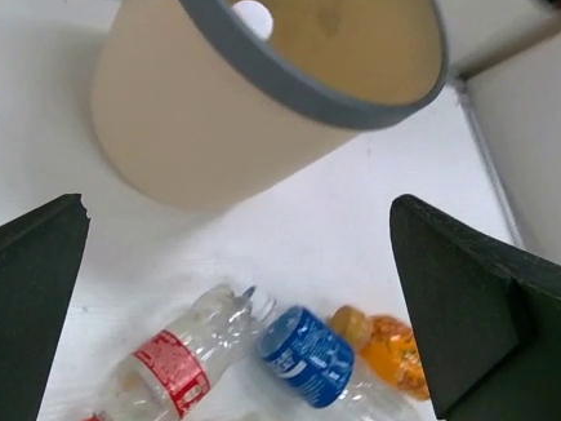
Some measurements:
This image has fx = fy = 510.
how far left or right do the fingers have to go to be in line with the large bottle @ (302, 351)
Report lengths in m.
Right 0.045 metres.
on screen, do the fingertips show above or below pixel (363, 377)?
Above.
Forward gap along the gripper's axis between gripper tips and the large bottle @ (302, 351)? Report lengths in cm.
5.4 centimetres.
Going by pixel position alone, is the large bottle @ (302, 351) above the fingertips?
No.
